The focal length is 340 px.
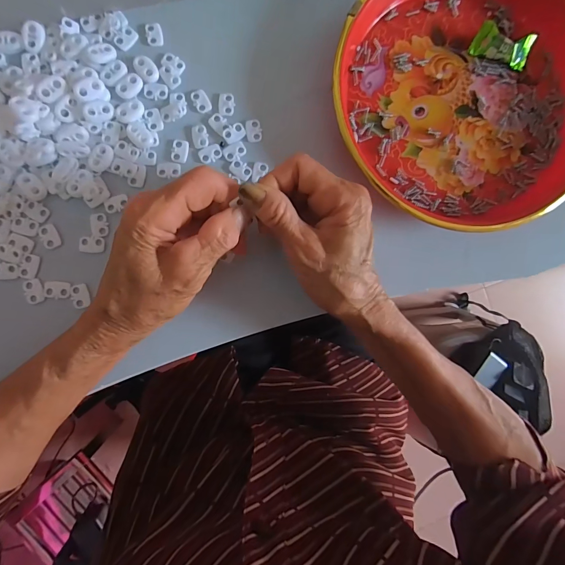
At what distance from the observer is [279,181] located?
211mm

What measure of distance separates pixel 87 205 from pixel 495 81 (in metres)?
0.353

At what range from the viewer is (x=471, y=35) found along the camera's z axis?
0.909 feet

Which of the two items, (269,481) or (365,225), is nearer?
(365,225)

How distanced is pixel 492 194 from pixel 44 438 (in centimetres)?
38.8

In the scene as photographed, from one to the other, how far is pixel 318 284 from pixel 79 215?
190 mm

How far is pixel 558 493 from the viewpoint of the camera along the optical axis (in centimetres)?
24.2

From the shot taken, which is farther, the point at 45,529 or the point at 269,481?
the point at 45,529

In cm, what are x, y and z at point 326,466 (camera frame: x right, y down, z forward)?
(4.0, 16.7, 31.7)

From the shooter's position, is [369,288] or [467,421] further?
[467,421]

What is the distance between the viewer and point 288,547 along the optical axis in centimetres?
23.9

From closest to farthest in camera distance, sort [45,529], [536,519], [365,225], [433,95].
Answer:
[365,225]
[536,519]
[433,95]
[45,529]

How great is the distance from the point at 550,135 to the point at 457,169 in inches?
3.45

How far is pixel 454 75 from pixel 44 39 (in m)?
0.330

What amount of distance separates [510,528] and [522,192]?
252mm

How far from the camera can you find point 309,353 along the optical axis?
42.3cm

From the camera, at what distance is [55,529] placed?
2.500ft

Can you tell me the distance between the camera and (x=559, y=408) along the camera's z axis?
1745 mm

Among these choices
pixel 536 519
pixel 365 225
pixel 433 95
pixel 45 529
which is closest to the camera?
pixel 365 225

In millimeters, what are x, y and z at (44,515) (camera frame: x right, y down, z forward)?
(-514, 501, 760)

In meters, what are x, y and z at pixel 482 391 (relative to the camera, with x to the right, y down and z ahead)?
(0.149, 0.080, 0.256)

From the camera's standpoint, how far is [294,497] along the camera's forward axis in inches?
11.19

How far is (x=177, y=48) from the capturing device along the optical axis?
0.865 feet
